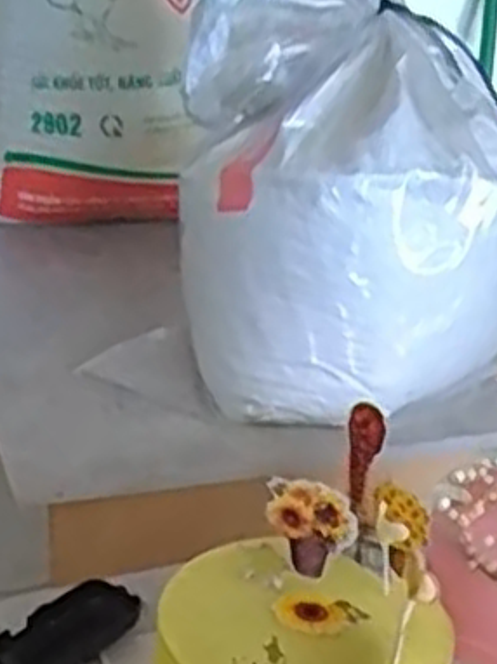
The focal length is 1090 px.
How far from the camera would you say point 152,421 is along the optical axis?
109.6 centimetres

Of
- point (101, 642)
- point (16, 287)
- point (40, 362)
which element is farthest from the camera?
point (16, 287)

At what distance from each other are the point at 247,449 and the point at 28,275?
52.1cm

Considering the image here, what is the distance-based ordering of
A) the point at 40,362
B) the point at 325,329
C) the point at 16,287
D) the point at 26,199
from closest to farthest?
the point at 325,329 < the point at 40,362 < the point at 16,287 < the point at 26,199

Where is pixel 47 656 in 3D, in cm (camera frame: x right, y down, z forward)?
(-13.5, 21.8, 71.2)

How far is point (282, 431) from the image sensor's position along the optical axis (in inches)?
42.95

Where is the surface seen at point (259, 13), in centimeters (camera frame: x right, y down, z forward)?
(0.9, -30.5, 109.9)

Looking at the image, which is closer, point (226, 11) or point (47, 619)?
point (47, 619)

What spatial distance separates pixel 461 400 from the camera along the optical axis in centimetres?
117.2

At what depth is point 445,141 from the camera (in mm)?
1067

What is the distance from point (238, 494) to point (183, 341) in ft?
0.902

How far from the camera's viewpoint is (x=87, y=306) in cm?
136.2

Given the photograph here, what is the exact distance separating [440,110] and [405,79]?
0.045 metres

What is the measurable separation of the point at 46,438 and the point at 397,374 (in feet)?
1.132

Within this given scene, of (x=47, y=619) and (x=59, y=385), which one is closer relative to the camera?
(x=47, y=619)

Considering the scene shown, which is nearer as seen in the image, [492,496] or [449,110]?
[492,496]

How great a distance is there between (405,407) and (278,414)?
0.498 ft

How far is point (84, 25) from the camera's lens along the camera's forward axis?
1.508 metres

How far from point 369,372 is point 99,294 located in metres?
0.477

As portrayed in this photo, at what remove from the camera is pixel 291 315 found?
1.049m

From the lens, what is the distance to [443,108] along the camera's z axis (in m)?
1.093

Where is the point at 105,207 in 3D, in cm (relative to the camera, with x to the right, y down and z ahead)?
(-21.1, -18.2, 162.0)

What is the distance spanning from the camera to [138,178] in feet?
5.246
